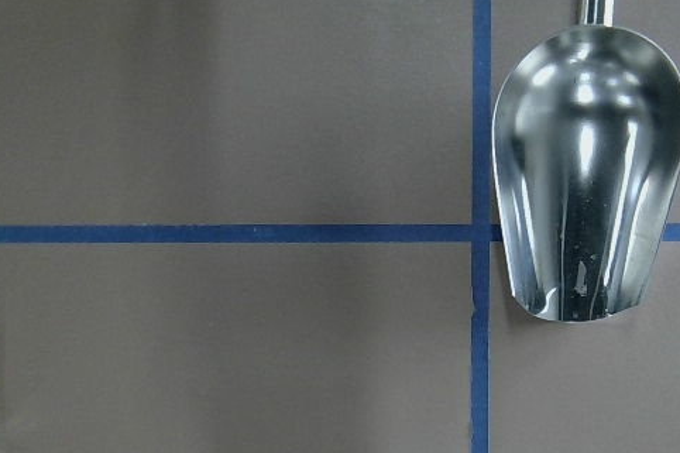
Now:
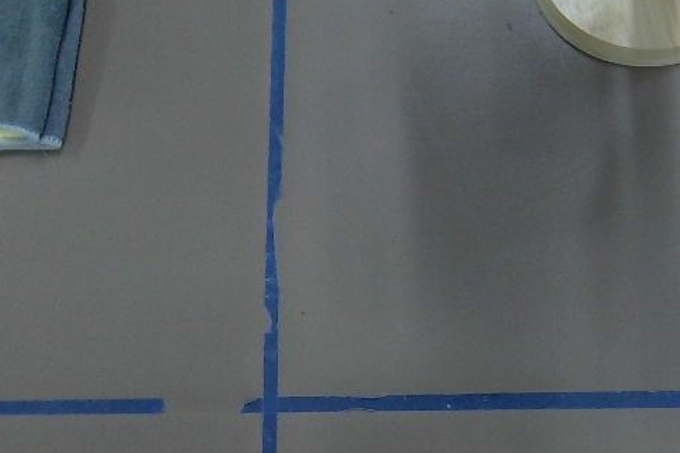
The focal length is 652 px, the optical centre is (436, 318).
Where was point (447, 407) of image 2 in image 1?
out of view
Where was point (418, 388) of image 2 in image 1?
out of view
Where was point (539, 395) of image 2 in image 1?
[62, 228]
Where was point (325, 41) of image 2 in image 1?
out of view
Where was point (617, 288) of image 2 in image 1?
[146, 117]
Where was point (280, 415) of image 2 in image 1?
out of view
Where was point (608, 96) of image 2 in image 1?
out of view
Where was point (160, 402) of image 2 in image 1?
out of view
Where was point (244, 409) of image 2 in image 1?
out of view
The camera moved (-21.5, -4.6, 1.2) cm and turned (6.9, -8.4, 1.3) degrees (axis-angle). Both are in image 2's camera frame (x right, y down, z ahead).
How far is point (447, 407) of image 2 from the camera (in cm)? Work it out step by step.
Match in image 1: out of view, so can't triangulate
Depth by eye ≈ 39.1 cm
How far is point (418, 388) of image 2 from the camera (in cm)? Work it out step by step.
Match in image 1: out of view, so can't triangulate
Depth by eye ≈ 39.6 cm
